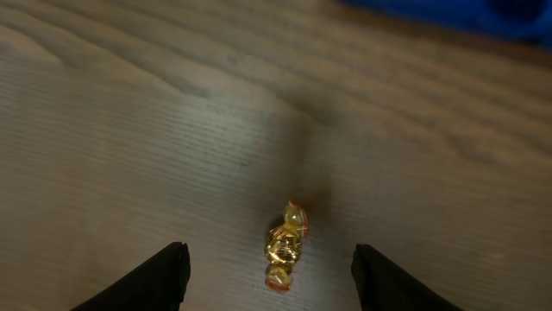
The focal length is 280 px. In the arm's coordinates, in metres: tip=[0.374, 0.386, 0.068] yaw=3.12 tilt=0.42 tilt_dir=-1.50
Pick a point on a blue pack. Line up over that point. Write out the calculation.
Blue pack: pixel (514, 20)
Spot straight below the gripper: (281, 197)
Offset right in the image ≈ 0.113 m
Offset up in the image ≈ 0.097 m
Image right, in the arm's axes = (cos(yaw), sin(yaw)) = (cos(3.12), sin(3.12)) = (-1.000, 0.022)
Image up, in the arm's axes = (-sin(yaw), cos(yaw)) = (-0.022, -1.000)
Move = offset right × image right + offset up × image up = 0.113 × (-1.000, 0.022) + 0.097 × (-0.022, -1.000) = (-0.115, -0.095) m
Target = tip + move = (0.374, 0.386) + (-0.115, -0.095) = (0.259, 0.291) m
Distance to move = √((-0.115)² + (-0.095)²) = 0.149 m
Lined up already (within 0.02 m)? 0.149 ≥ 0.02, so no
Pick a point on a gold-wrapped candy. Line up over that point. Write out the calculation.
Gold-wrapped candy: pixel (288, 234)
Spot straight below the gripper: (281, 197)
Offset right in the image ≈ 0.005 m
Offset up in the image ≈ -0.018 m
Image right, in the arm's axes = (cos(yaw), sin(yaw)) = (cos(3.12), sin(3.12)) = (-1.000, 0.022)
Image up, in the arm's axes = (-sin(yaw), cos(yaw)) = (-0.022, -1.000)
Move = offset right × image right + offset up × image up = 0.005 × (-1.000, 0.022) + (-0.018) × (-0.022, -1.000) = (-0.005, 0.018) m
Target = tip + move = (0.374, 0.386) + (-0.005, 0.018) = (0.369, 0.404) m
Distance to move = √((-0.005)² + 0.018²) = 0.019 m
Lined up already (within 0.02 m)? 0.019 < 0.02, so yes
